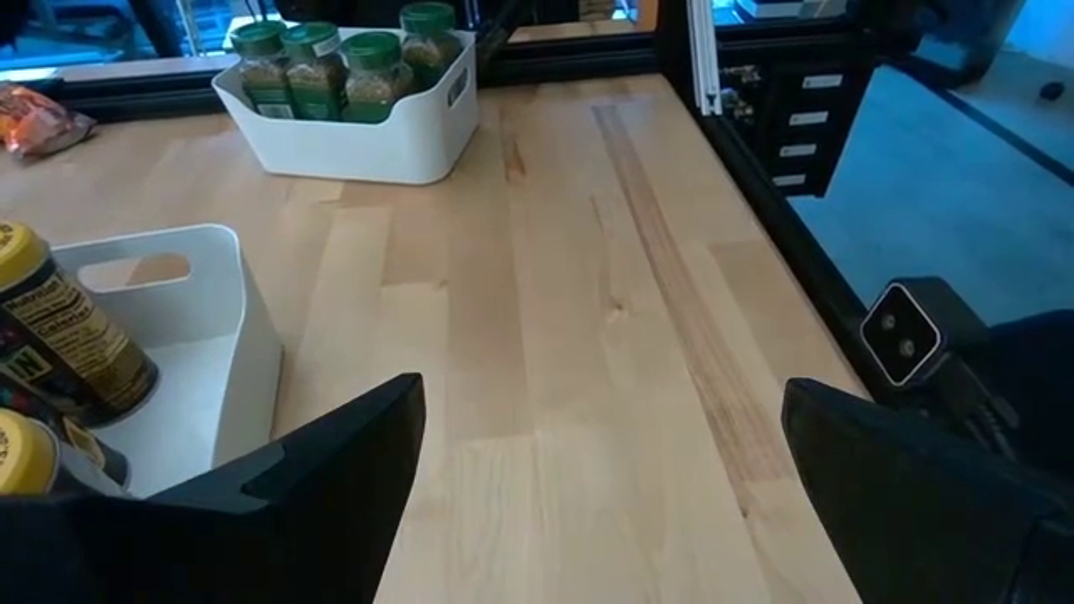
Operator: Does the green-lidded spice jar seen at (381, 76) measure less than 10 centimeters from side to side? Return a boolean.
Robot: true
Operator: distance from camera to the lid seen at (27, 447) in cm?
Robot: ~16.7 centimeters
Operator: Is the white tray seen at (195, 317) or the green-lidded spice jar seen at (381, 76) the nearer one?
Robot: the white tray
